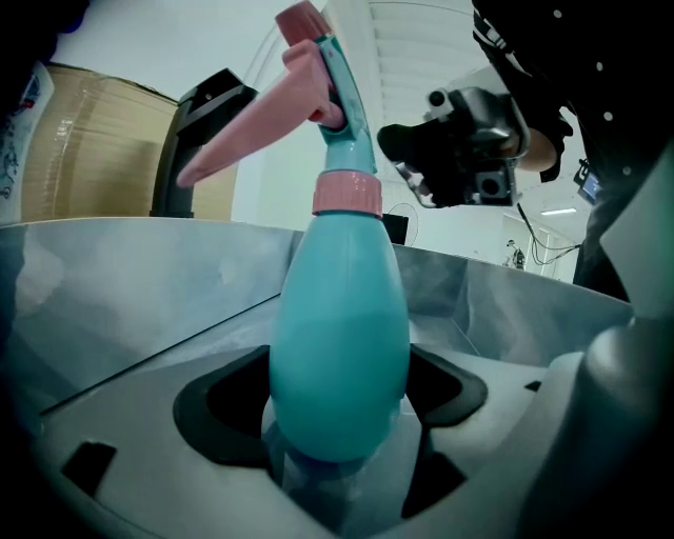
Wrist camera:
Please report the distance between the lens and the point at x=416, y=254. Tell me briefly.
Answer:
Estimated at 268 millimetres.
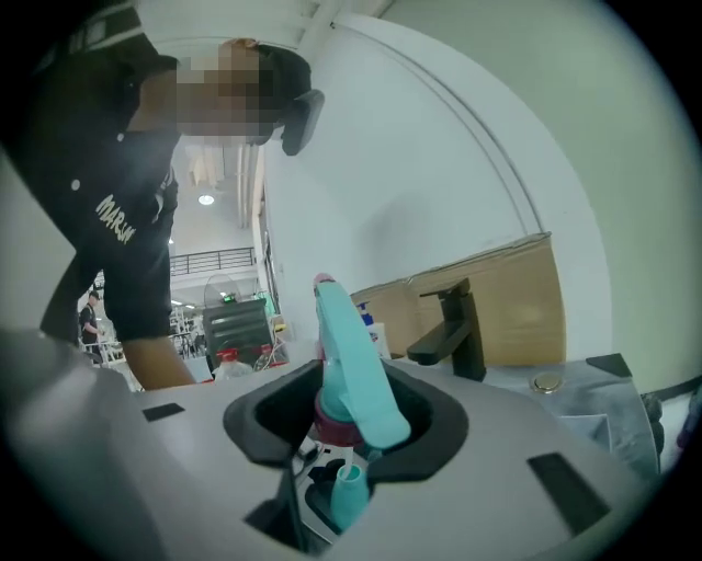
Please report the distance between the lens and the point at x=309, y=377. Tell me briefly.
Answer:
Estimated at 83 millimetres.
